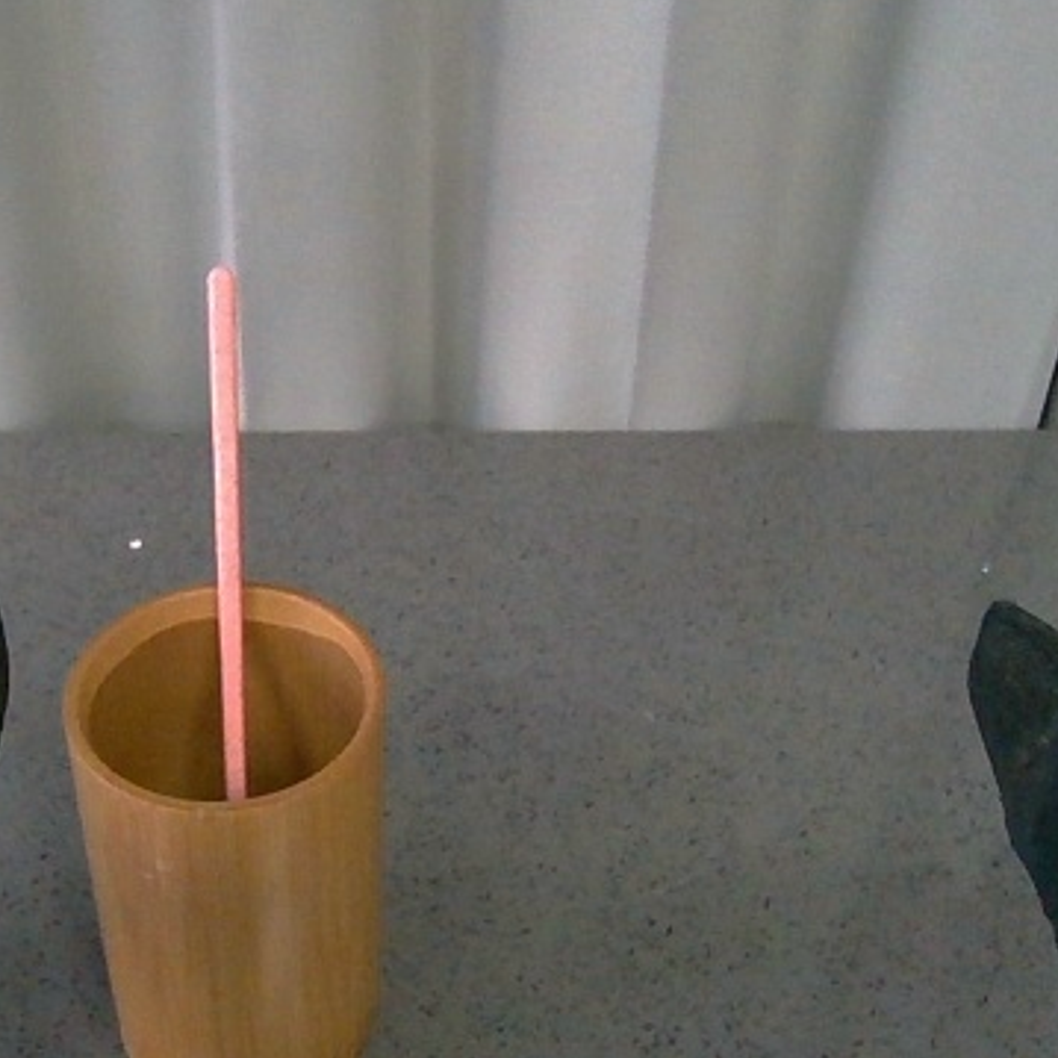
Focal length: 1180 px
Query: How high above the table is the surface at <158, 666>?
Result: around 11.5 centimetres
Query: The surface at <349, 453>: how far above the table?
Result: around 0.0 centimetres
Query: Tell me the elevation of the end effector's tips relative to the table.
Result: around 27.9 centimetres
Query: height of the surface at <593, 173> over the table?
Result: around 14.9 centimetres
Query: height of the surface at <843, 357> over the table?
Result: around 3.4 centimetres
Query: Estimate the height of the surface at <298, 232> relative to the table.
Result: around 11.8 centimetres
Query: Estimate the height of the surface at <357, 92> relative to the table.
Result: around 18.8 centimetres
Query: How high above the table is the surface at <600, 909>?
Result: around 0.0 centimetres
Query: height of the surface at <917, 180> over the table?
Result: around 13.9 centimetres
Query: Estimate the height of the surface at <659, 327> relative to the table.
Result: around 6.3 centimetres
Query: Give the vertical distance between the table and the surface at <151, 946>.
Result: around 7.5 centimetres
